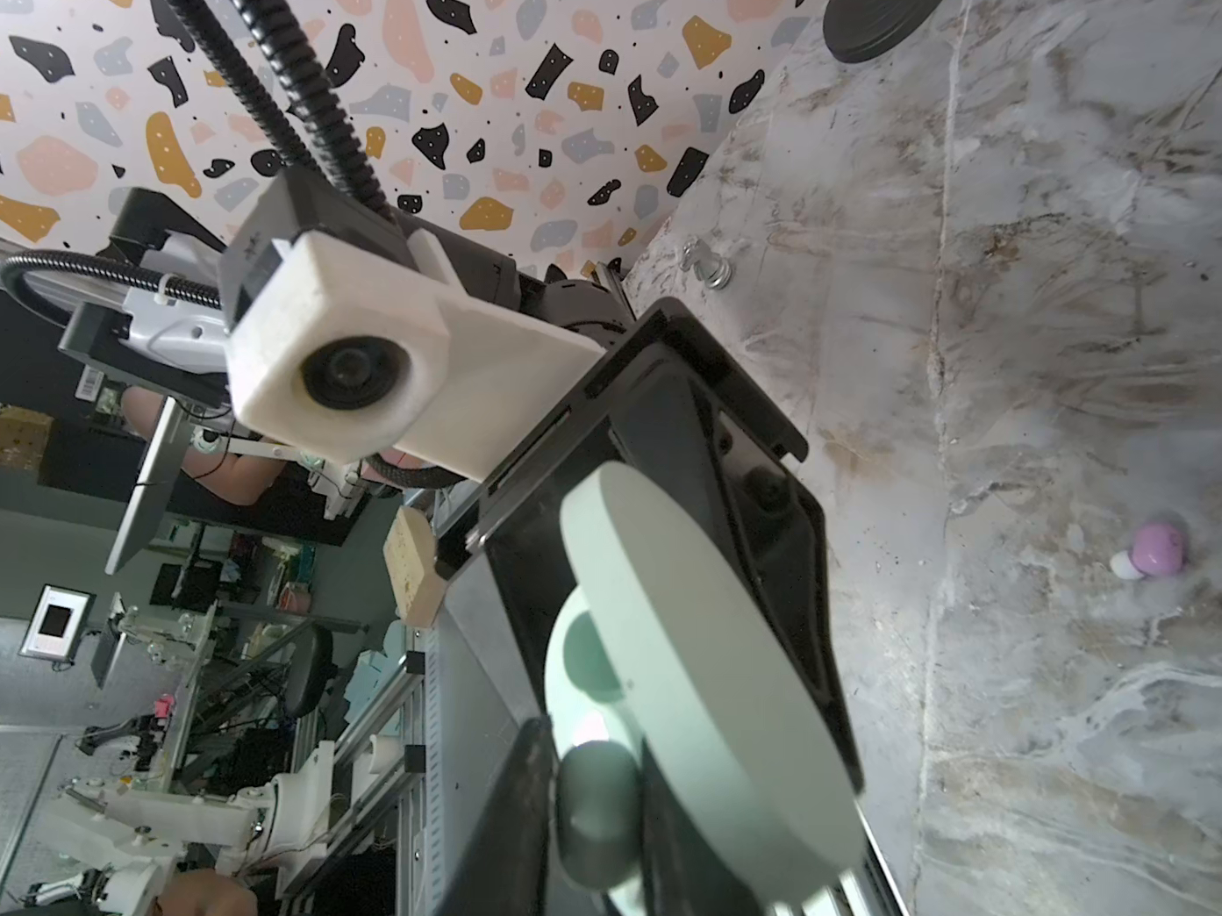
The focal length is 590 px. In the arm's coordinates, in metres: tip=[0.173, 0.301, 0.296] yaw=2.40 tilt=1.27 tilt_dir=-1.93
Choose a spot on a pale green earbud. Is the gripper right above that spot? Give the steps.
Pale green earbud: at (595, 799)
Where the gripper would land: (1121, 804)
Gap right in the image ≈ 0.006 m (as if seen from straight overhead; perspective puts the point's pixel left of the landing spot)
Gap up in the image ≈ -0.008 m
Image right, in the arm's axes = (cos(yaw), sin(yaw)) = (cos(2.40), sin(2.40)) = (-0.737, 0.675)
Image up, in the arm's axes = (-sin(yaw), cos(yaw)) = (-0.675, -0.737)
Move = gap right · image right + gap up · image up = 0.006 · (-0.737, 0.675) + (-0.008) · (-0.675, -0.737) = (0.001, 0.010) m
New position = tip + move = (0.173, 0.301) + (0.001, 0.010) = (0.174, 0.311) m
Distance to move = √(0.001² + 0.010²) = 0.010 m
Lined up (within 0.02 m)? 0.010 < 0.02, so yes
